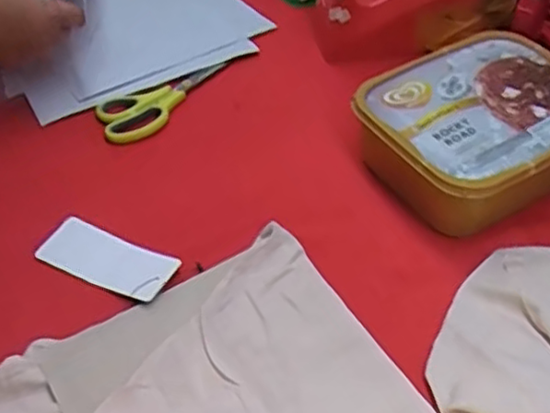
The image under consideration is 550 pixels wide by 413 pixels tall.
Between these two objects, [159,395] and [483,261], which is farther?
[483,261]

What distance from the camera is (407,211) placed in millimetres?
588

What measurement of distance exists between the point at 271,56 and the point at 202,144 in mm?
157

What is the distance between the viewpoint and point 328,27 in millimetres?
727

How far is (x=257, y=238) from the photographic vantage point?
552mm

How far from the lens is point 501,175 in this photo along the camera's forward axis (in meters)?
0.52

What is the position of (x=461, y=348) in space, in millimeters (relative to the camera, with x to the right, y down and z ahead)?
(132, 101, 474)

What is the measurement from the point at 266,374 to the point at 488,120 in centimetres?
28.2

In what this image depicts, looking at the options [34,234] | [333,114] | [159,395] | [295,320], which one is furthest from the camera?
[333,114]

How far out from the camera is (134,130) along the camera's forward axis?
0.66m

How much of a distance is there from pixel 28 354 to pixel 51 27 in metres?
0.33

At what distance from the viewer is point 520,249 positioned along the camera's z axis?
1.786 feet

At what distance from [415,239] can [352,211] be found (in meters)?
0.06

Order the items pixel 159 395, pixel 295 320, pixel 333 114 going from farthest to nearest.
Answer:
1. pixel 333 114
2. pixel 295 320
3. pixel 159 395

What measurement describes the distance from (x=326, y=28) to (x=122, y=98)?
23.3 centimetres

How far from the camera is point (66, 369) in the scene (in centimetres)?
48.3

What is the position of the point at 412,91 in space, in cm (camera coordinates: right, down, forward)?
(12.3, -10.3, 59.9)

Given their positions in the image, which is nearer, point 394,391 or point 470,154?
point 394,391

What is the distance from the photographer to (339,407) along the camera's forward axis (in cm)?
45.1

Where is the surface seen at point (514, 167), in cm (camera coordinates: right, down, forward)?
(18.8, -3.1, 52.4)

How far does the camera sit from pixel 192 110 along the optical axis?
0.69m

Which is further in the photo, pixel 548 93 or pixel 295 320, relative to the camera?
pixel 548 93

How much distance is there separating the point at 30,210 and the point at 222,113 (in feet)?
0.70
